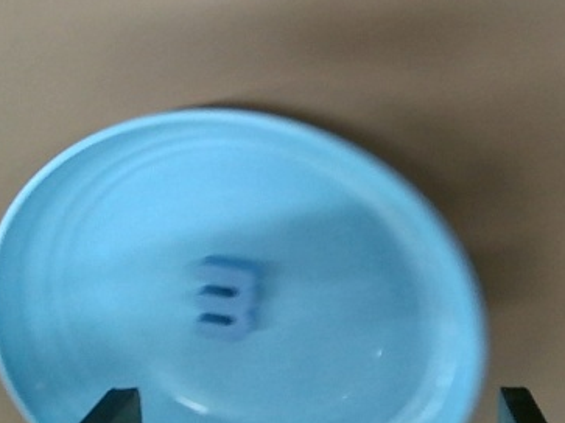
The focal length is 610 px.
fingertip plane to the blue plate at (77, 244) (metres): 0.080
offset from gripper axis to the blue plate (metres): left by 0.104, up by 0.026
